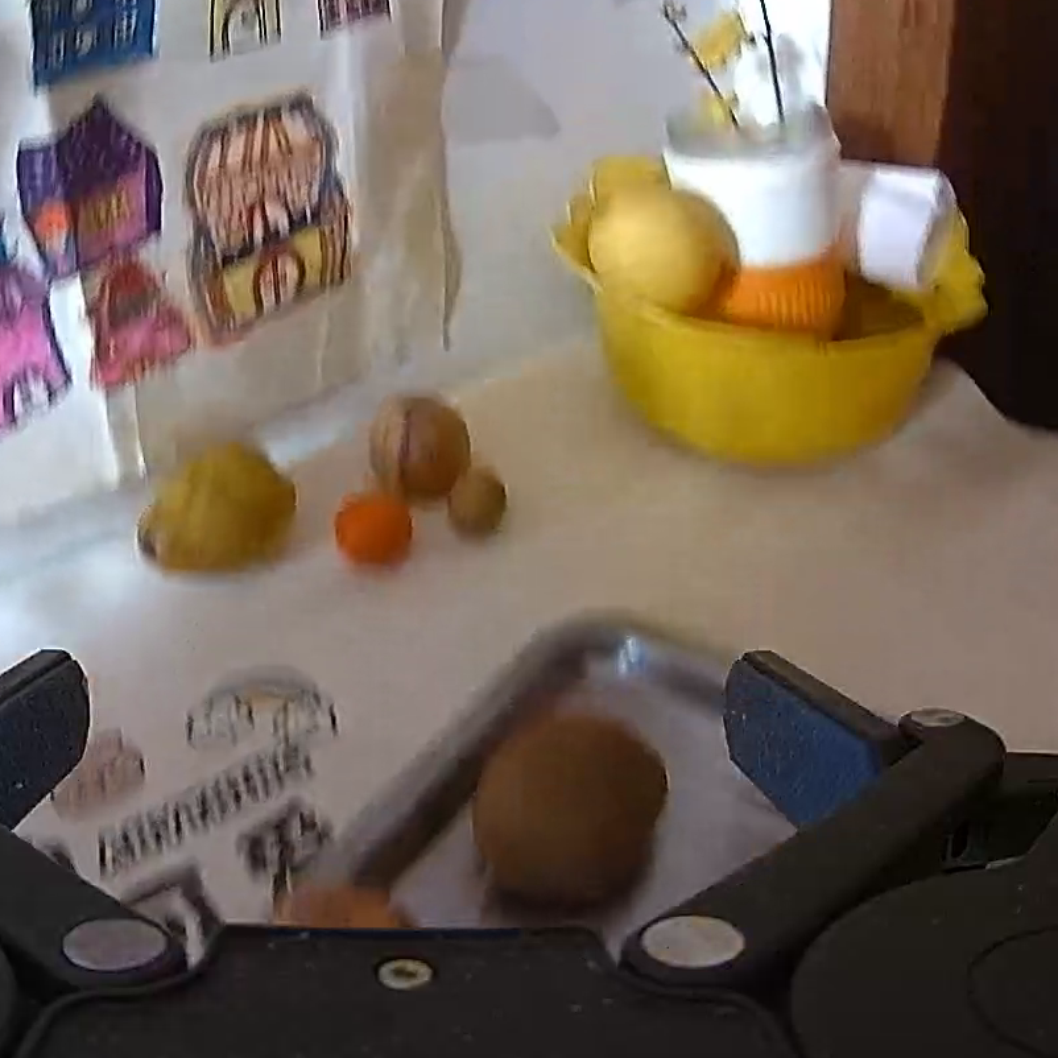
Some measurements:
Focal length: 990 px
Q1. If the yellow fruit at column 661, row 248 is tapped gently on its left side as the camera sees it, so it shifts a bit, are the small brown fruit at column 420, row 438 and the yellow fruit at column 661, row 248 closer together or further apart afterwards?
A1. further apart

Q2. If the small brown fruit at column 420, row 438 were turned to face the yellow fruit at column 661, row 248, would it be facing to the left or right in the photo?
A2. right

